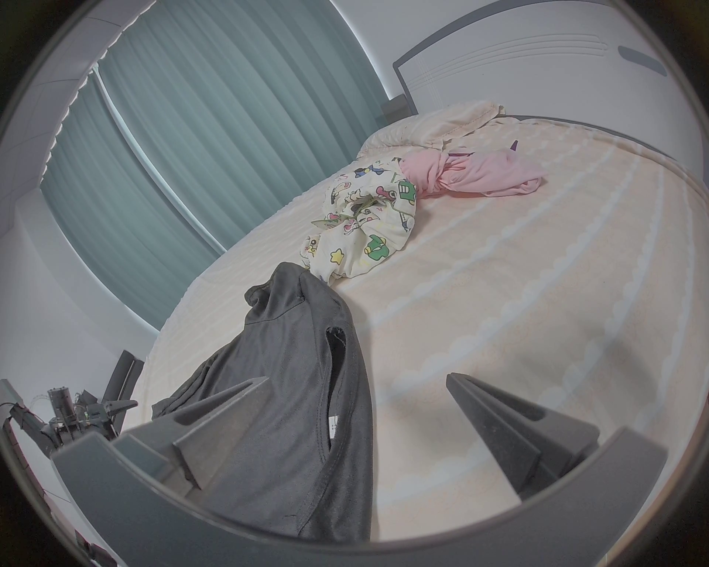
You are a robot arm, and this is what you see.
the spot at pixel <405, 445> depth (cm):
12
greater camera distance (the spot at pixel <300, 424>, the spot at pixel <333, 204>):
spot at pixel <333, 204>
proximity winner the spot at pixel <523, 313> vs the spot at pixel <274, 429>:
spot at pixel <523, 313>
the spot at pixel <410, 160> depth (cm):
31
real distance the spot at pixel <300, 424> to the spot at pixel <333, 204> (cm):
36
